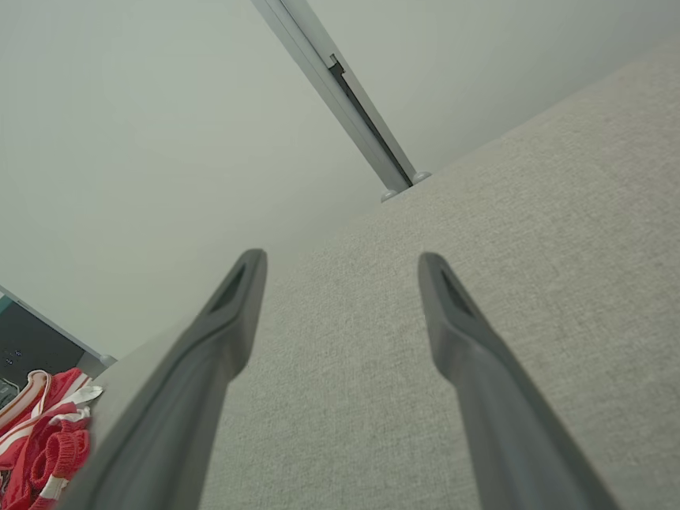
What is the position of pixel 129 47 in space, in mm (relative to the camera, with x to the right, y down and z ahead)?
(-347, -342, 619)

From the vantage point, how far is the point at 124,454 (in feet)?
0.185

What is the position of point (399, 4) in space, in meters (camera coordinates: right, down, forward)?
(0.087, -0.369, 0.547)

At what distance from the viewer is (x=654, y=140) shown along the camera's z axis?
24.7 centimetres

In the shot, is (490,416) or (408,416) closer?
(490,416)

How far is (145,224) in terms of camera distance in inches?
32.67

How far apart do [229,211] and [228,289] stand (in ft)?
2.410

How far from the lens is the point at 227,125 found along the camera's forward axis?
682 mm

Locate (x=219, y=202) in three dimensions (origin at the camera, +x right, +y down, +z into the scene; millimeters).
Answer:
(-244, -107, 779)

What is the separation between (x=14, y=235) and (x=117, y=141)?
40.6cm

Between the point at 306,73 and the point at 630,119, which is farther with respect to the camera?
the point at 306,73

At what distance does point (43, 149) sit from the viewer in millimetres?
743

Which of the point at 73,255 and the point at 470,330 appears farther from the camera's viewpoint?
the point at 73,255

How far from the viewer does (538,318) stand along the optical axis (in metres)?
0.209

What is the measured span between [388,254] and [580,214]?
5.95 inches

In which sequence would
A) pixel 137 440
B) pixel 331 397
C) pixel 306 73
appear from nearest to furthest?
pixel 137 440 < pixel 331 397 < pixel 306 73

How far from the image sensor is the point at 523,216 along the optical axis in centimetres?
27.2

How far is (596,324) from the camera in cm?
18.8

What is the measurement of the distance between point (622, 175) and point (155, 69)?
0.682 meters

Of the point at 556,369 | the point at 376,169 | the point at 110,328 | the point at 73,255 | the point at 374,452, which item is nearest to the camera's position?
the point at 556,369

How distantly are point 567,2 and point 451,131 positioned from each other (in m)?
0.240

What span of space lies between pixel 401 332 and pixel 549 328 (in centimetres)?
9.2

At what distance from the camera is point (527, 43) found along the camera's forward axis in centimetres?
55.9
